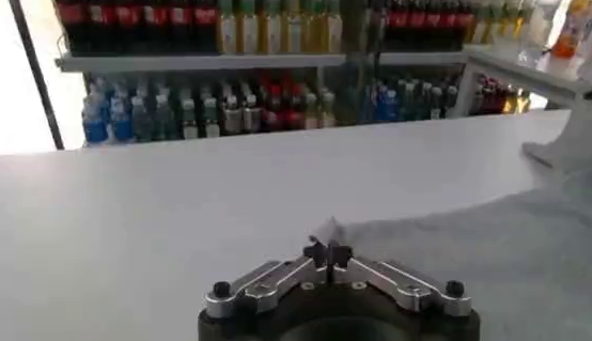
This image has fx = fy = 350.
Range to the spot at [561, 43]? Tell me briefly.
The depth of the spot at [561, 43] is 105.9cm.
The spot at [205, 21] — depth? Answer in a sentence.
Relative to the camera, the spot at [205, 21] sits at a depth of 107.2cm.
Is it the spot at [291, 129] or the spot at [198, 11] that's closer to the camera? Answer in a sentence.
The spot at [291, 129] and the spot at [198, 11] differ in depth, and the closer of them is the spot at [198, 11].
The spot at [113, 75] — depth? Tell me briefly.
The depth of the spot at [113, 75] is 127.5cm.
please estimate depth for the spot at [501, 336]
Tell me briefly.
From the lens, the spot at [501, 336] is about 22.1cm away.
What's the distance to the spot at [396, 169] from the camera position? Answer in a sentence.
The distance from the camera to the spot at [396, 169] is 41.4cm.
